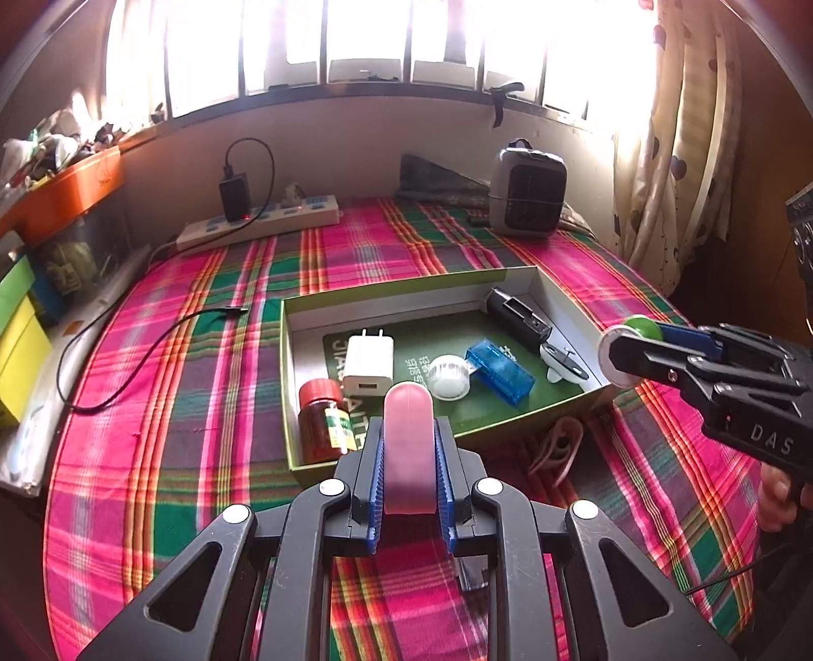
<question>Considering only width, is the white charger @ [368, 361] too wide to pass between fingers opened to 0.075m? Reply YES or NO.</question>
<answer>NO</answer>
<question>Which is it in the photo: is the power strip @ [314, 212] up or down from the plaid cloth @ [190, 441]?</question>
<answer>up</answer>
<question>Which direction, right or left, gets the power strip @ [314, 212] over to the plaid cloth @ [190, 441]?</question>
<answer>left</answer>
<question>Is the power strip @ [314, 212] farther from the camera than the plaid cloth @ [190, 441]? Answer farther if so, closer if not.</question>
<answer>farther</answer>
